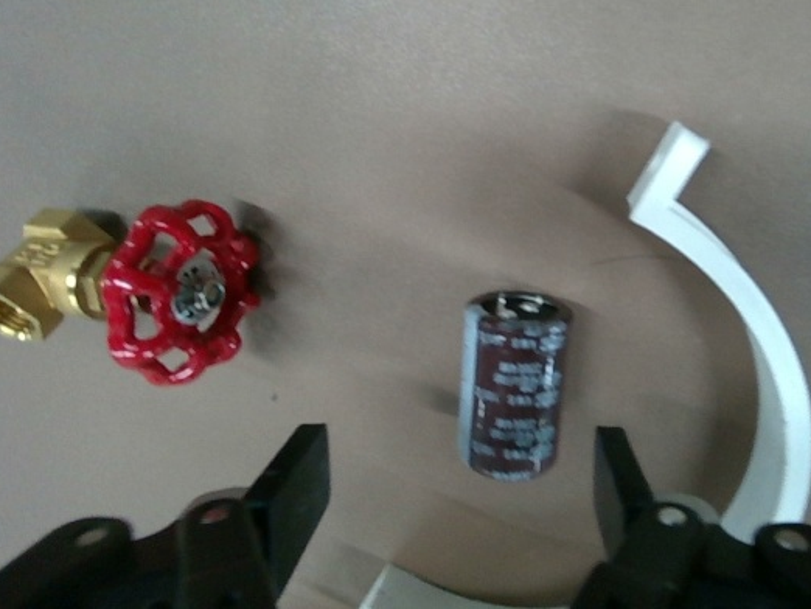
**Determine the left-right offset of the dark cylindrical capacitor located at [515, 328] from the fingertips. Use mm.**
right by 15 millimeters

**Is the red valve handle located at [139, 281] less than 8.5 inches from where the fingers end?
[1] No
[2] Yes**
2

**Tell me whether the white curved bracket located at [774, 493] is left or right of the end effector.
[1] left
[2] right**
2

